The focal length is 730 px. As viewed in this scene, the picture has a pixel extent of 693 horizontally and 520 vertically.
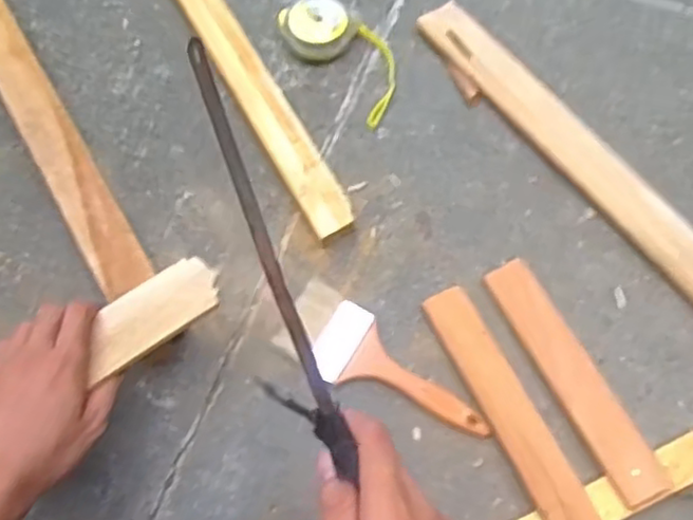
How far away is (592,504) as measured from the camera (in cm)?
55.9

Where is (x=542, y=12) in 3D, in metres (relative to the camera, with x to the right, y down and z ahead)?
(0.204, -0.258, 0.768)

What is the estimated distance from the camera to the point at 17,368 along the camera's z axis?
48.0 centimetres

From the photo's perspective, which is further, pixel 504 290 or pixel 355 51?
pixel 355 51

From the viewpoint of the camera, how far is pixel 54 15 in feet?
2.521

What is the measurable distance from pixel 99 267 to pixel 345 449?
320 millimetres

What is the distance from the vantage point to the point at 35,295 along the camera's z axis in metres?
0.647

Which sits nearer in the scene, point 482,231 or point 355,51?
point 482,231

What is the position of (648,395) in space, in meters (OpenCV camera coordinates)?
(0.249, 0.112, 0.613)

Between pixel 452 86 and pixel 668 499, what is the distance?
41.3 cm

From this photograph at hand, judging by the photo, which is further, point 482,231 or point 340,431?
point 482,231

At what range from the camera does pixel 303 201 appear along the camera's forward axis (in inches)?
25.84

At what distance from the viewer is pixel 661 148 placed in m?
0.698

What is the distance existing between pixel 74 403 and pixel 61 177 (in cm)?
25.6

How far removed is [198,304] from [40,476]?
15.6cm

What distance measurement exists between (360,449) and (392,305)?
261 mm

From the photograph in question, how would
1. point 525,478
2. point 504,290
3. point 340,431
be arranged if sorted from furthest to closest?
1. point 504,290
2. point 525,478
3. point 340,431

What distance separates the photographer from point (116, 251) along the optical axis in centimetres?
61.8

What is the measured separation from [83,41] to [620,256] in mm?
576

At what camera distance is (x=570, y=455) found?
581 mm

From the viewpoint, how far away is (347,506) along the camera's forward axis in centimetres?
38.0

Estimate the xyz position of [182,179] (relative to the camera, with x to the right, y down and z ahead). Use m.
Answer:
(-0.155, -0.076, 0.681)

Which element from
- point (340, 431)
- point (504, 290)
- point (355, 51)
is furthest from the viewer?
point (355, 51)
